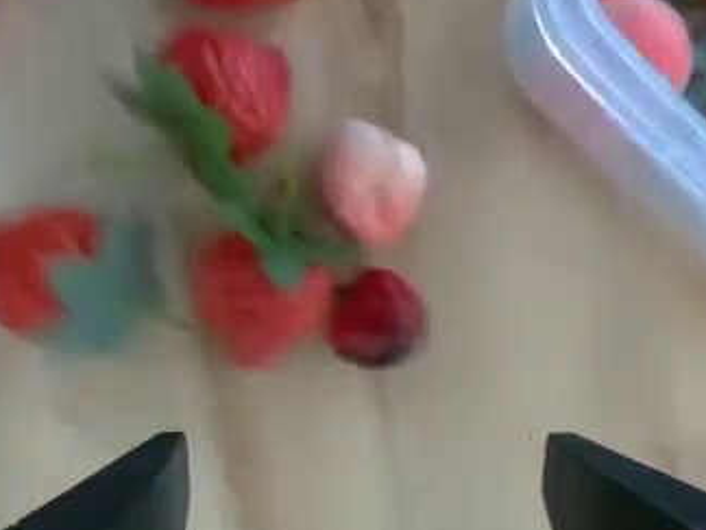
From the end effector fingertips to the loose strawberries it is 6.3 cm.
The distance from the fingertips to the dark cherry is 6.7 cm.
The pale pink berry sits 7.9 cm from the gripper's fingertips.
